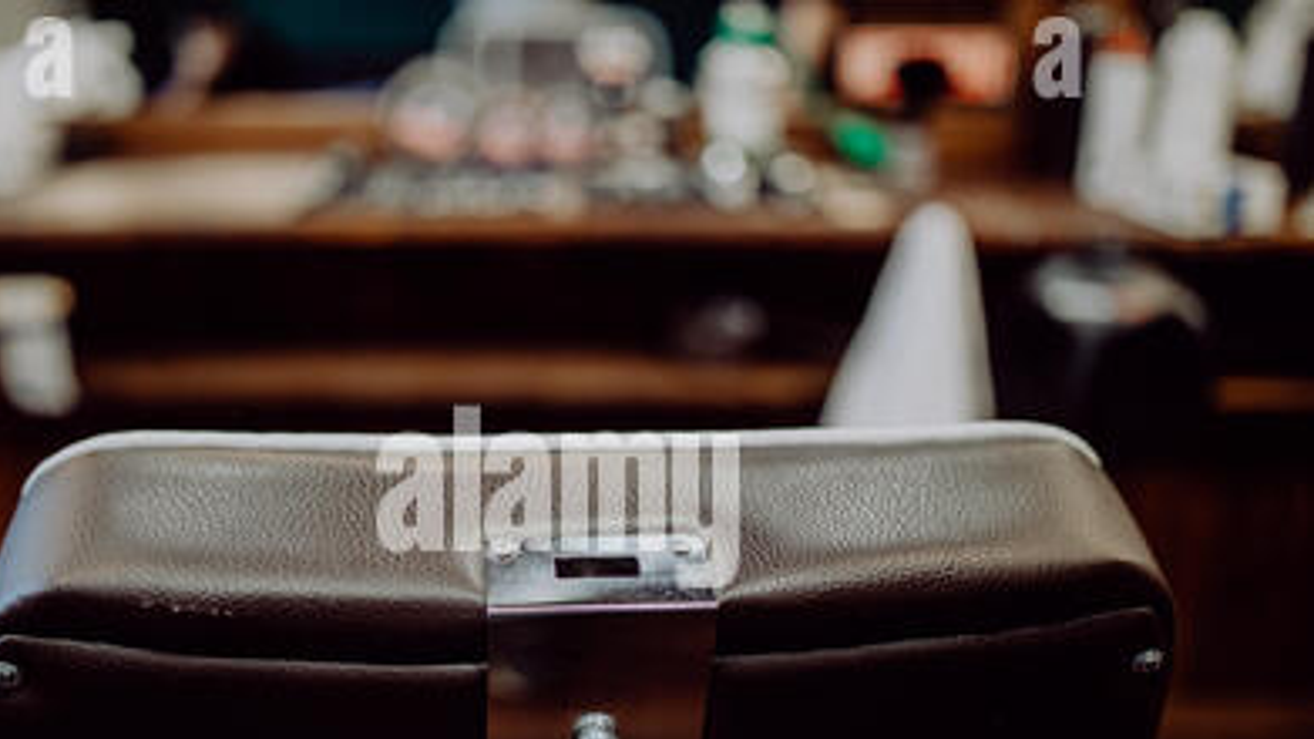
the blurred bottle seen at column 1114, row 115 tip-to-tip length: 19 cm
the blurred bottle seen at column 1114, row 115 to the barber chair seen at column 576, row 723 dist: 155 cm
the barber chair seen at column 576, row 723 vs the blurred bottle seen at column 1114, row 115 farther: The blurred bottle
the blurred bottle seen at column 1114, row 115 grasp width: 6 cm
